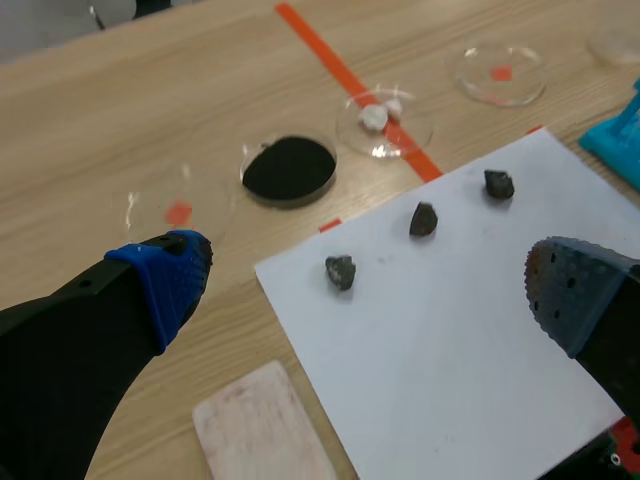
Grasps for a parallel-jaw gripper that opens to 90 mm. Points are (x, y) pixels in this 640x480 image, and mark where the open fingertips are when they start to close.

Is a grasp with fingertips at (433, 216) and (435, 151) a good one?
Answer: No

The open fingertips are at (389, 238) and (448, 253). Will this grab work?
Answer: No

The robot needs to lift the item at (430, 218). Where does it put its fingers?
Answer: [[399, 215], [449, 231]]

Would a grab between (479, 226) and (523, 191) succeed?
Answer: No

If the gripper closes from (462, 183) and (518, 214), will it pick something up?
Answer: No

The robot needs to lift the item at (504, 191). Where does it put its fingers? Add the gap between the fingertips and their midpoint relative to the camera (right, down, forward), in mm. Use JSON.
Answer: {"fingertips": [[467, 175], [524, 201]], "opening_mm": 51, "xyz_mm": [143, -49, 327]}

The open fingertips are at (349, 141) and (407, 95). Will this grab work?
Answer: Yes

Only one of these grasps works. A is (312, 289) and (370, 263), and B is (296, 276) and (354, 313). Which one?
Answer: A

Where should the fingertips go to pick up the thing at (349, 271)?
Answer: [[316, 285], [365, 264]]

